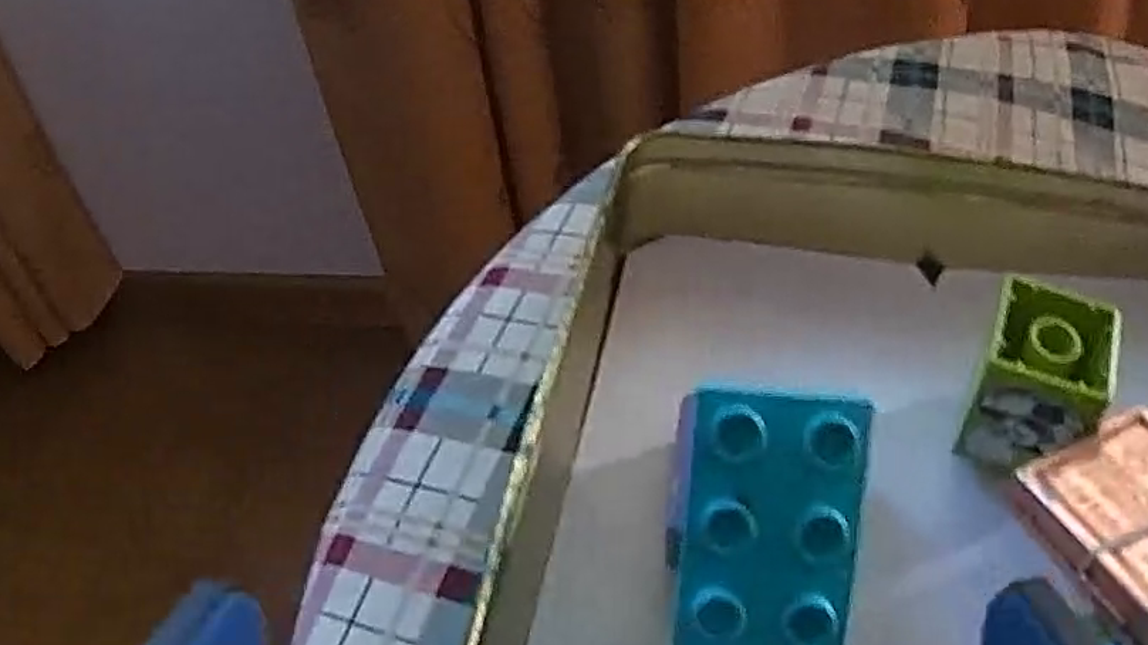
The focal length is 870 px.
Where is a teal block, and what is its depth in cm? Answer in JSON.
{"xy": [767, 493], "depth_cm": 14.1}
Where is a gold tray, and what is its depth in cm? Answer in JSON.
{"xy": [814, 198], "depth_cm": 25.2}
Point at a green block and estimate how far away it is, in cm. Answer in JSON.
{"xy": [1052, 358], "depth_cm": 18.0}
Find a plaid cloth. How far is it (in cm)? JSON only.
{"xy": [372, 627], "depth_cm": 19.7}
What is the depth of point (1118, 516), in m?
0.155
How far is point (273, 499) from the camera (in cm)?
94.8
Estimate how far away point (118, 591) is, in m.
0.874
